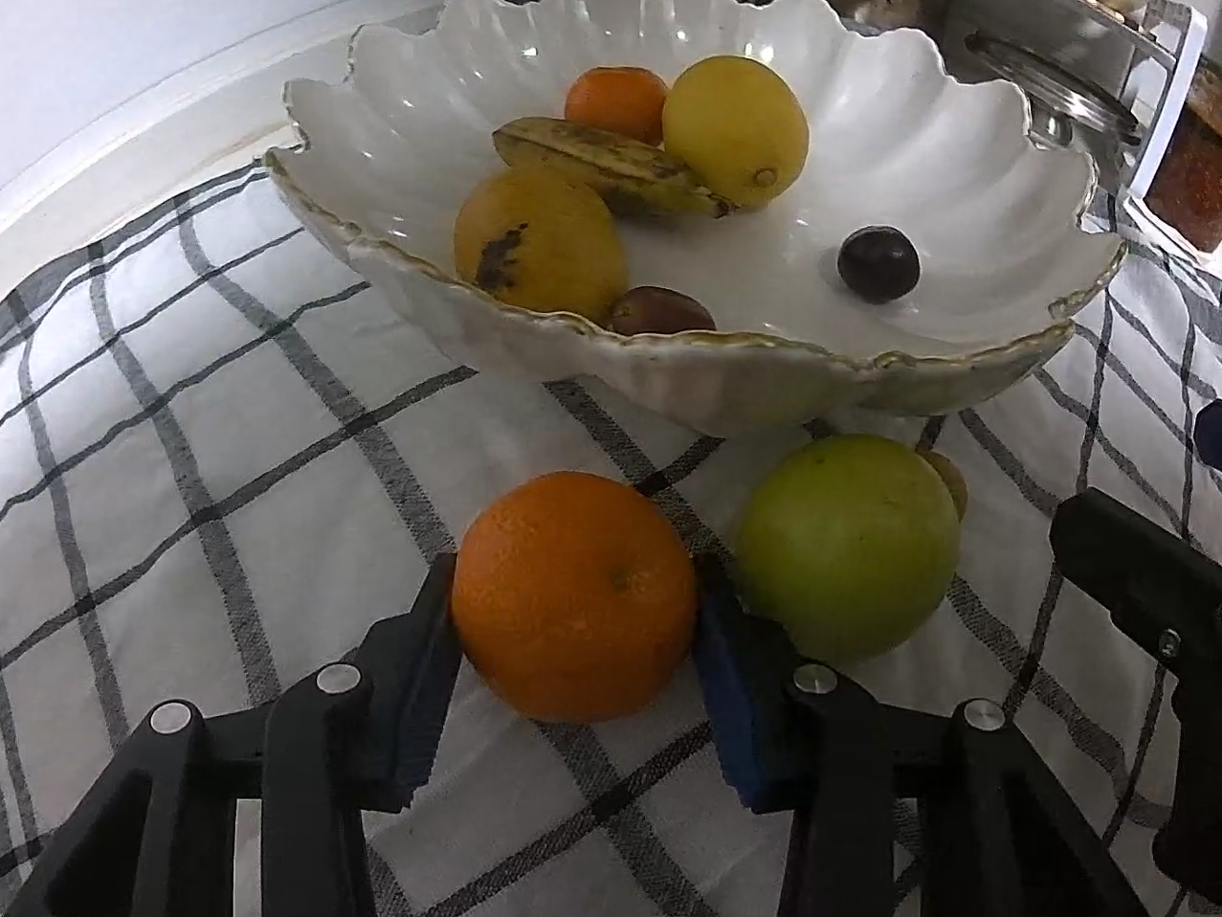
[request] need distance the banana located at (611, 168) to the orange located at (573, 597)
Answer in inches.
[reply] 5.7 inches
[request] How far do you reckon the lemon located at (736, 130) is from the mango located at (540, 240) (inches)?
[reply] 3.8 inches
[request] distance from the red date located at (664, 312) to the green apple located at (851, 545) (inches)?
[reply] 2.8 inches
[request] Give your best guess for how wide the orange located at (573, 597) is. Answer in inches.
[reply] 1.7 inches
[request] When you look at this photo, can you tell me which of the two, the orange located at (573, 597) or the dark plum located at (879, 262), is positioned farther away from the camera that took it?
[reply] the dark plum
